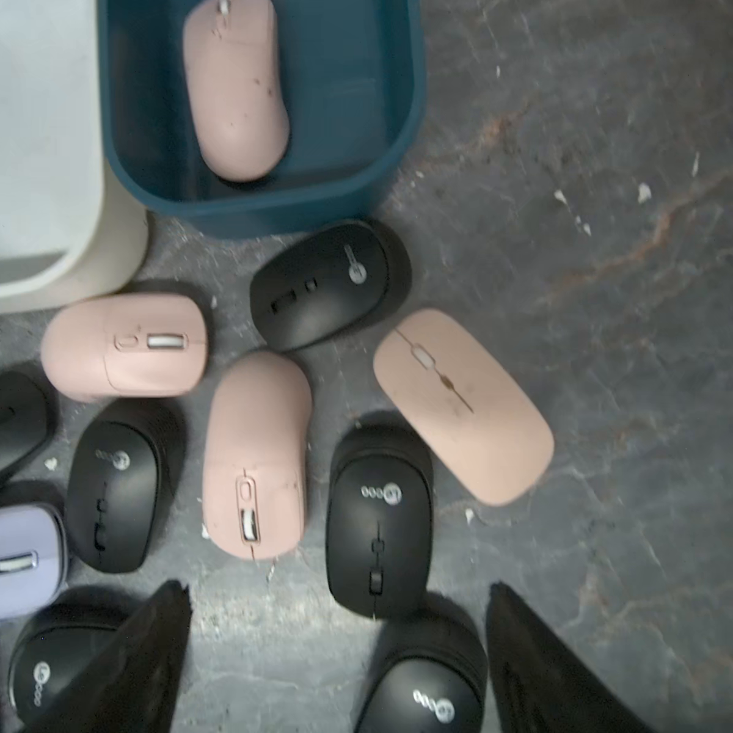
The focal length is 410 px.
**Question:** closest to fingertips? the black mouse @ x=336, y=281 / the pink mouse @ x=120, y=344
(1) the black mouse
(2) the pink mouse
**Answer:** 1

